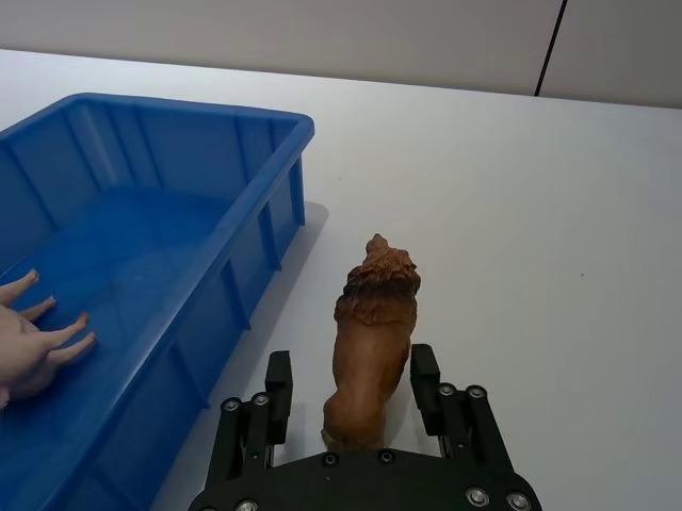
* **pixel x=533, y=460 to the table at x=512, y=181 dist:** 22.4 centimetres.
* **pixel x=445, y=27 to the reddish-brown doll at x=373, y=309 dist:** 39.8 centimetres.
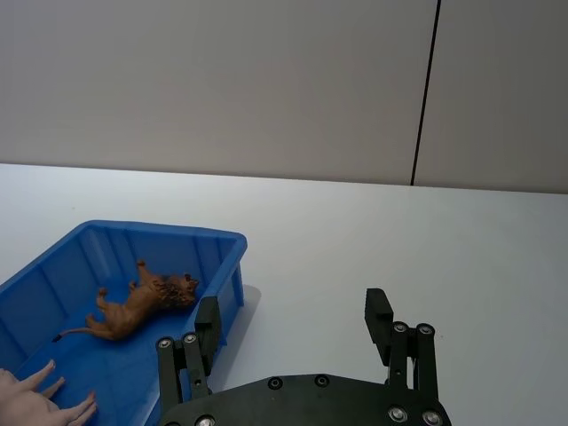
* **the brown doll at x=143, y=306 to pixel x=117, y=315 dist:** 2.2 centimetres.
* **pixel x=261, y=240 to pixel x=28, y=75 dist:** 50.0 centimetres.
